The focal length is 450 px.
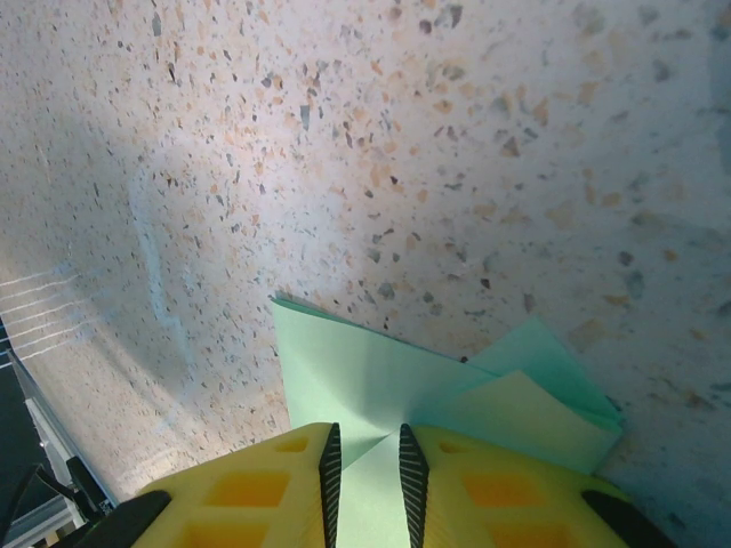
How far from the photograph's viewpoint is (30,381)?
533 mm

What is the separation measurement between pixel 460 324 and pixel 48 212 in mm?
238

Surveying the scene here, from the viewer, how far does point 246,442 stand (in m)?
0.151

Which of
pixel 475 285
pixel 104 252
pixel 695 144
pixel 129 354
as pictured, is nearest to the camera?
pixel 695 144

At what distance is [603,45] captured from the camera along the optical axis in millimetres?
49

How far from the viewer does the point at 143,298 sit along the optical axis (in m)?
0.172

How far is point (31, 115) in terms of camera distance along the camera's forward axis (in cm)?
19.3

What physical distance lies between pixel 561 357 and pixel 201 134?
93 millimetres

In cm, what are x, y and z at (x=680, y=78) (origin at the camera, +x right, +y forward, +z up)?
(3.2, 4.6, 2.1)

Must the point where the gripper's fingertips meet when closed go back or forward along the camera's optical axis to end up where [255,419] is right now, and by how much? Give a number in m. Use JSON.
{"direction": "forward", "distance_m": 0.047}

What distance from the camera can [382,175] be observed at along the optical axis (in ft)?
0.247

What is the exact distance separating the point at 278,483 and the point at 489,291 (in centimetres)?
4.4

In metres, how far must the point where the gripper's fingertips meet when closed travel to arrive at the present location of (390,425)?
0.005

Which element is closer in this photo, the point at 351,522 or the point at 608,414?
the point at 608,414

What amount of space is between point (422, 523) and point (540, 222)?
2.17 inches

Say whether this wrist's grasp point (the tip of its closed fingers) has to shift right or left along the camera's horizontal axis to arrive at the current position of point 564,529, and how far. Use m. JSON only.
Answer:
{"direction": "right", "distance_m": 0.023}

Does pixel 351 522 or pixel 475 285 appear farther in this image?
pixel 351 522

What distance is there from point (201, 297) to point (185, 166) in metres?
0.041

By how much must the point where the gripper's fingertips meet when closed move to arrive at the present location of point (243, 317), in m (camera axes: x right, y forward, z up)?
(-0.036, 0.031, 0.024)

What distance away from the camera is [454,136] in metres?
0.064

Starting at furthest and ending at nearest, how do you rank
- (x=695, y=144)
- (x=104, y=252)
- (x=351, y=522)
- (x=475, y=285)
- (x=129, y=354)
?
(x=129, y=354), (x=104, y=252), (x=351, y=522), (x=475, y=285), (x=695, y=144)

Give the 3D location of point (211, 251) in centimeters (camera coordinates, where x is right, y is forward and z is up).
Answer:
(-4.3, 12.4, 0.7)

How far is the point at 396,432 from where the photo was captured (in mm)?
94

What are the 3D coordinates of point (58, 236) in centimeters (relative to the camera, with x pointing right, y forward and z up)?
(-15.9, 22.8, 2.2)

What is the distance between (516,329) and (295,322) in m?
0.055

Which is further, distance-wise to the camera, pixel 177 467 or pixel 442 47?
pixel 177 467

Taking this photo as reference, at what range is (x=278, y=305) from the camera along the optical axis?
0.354ft
